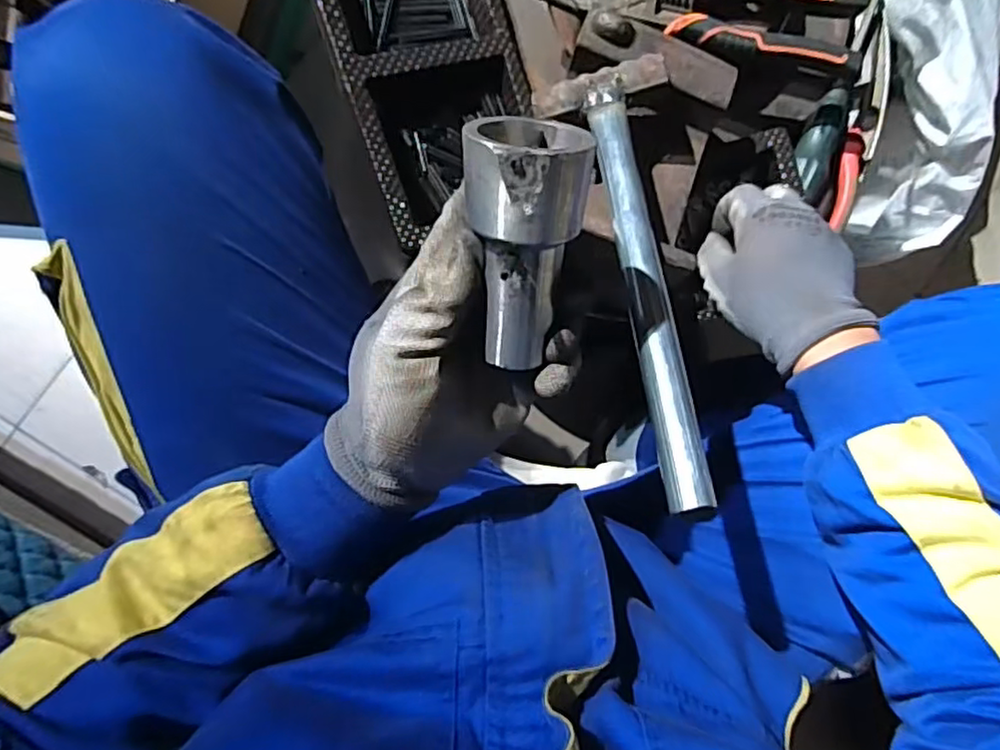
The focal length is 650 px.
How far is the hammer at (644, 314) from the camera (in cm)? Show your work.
Edge pixels: (602, 68), (672, 513)
Physical size parallel to the image plane ≈ 22.5 cm
Apparent size = √((672 − 602)² + (513 − 68)²) = 450 px
Distance from the camera = focal length × physical size ÷ apparent size = 650 × 22.5 ÷ 450 = 32.5 cm
